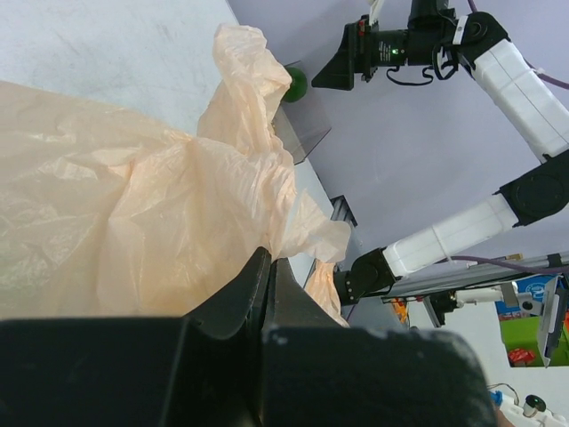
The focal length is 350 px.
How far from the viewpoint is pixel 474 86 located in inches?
26.29

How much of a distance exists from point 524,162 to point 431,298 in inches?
34.27

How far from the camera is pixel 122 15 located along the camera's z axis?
1.391 ft

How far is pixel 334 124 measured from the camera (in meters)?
0.788

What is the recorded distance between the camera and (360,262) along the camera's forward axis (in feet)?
1.935

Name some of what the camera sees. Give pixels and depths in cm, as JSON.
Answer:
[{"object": "plastic bag", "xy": [134, 205], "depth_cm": 22.6}]

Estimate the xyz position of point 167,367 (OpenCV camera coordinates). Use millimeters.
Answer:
(-11, 14, 32)

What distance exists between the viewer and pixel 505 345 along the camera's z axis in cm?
236.2

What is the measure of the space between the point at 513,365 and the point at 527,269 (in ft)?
6.668

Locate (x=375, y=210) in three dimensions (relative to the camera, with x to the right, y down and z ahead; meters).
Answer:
(0.233, -0.018, 0.876)

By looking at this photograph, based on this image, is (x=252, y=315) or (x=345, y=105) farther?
(x=345, y=105)

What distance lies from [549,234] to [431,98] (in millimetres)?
421

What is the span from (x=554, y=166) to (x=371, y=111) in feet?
1.259

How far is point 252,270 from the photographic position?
0.114 meters

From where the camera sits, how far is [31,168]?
240 millimetres

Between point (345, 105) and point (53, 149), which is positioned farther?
point (345, 105)

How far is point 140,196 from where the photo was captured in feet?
0.743
